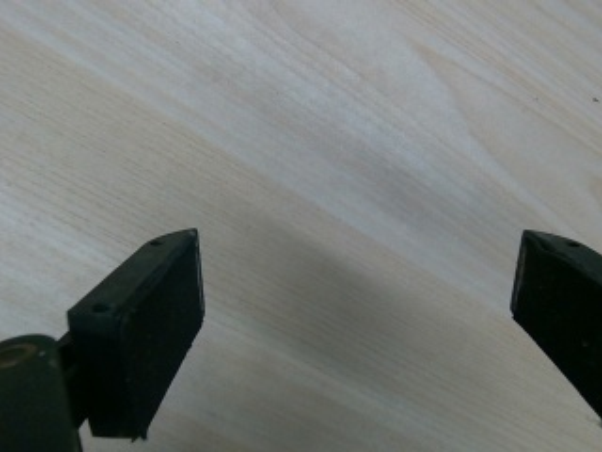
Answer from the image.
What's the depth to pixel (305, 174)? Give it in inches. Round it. approx. 6 inches
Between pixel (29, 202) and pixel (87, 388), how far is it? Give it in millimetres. approx. 85 millimetres
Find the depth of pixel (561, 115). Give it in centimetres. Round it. approx. 15 centimetres
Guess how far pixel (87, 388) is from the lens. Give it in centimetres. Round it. approx. 7 centimetres
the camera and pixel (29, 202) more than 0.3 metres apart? no
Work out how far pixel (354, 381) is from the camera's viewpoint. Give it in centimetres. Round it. approx. 14 centimetres
